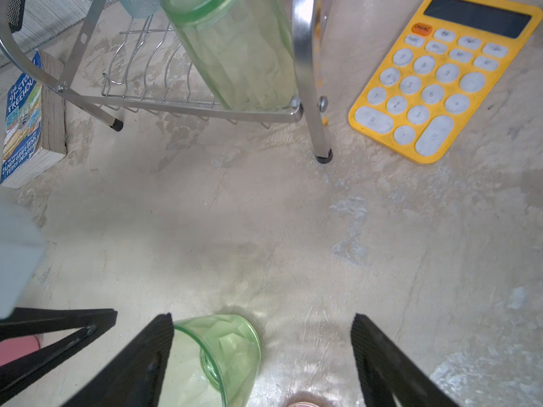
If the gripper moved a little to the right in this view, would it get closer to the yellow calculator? yes
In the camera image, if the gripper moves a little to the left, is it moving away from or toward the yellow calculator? away from
